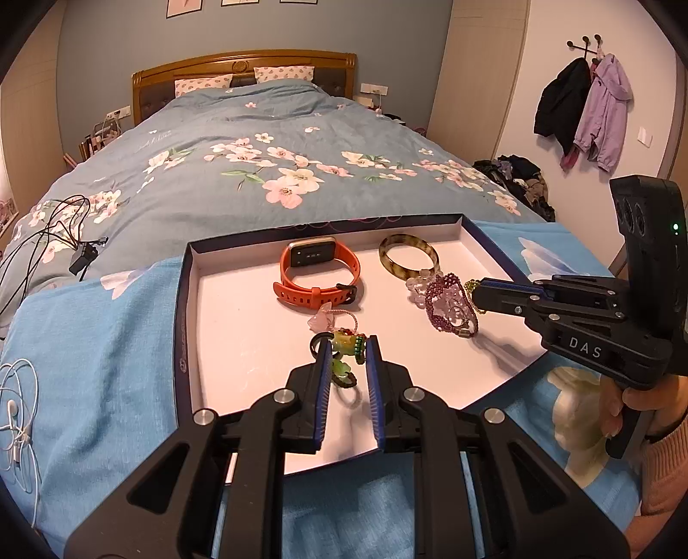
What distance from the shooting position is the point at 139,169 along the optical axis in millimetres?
545

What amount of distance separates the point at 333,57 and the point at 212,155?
179.1 cm

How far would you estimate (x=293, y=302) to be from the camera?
0.648ft

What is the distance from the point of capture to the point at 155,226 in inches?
13.17

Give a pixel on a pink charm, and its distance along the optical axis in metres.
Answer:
[320,320], 0.186 metres

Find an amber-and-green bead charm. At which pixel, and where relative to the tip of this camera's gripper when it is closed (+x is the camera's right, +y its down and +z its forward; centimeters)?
(346, 343), offset (0.0, -0.3, -0.5)

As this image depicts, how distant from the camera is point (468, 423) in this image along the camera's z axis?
0.070 metres

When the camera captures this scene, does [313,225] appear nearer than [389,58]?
Yes

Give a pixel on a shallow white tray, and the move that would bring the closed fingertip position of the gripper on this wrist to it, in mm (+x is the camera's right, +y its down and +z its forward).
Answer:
(193,274), offset (-128, -37, 65)

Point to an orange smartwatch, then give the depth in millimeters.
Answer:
(318, 275), 228 millimeters

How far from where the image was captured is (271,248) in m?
0.228

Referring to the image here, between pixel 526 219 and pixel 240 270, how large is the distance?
73.2 centimetres

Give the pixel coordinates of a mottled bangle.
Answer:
[409,256]

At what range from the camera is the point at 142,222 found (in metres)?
0.337

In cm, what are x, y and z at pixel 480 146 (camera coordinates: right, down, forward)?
(106.3, -104.4, 173.3)

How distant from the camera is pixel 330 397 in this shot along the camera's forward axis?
15.4 centimetres

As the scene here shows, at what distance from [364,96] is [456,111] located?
2.668 ft

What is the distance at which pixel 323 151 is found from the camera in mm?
756

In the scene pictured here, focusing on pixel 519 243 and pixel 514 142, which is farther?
pixel 514 142

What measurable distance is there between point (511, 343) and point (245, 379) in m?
0.218

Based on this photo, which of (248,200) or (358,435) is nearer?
(358,435)

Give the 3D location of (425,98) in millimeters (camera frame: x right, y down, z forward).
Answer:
(753, -1718, 2046)
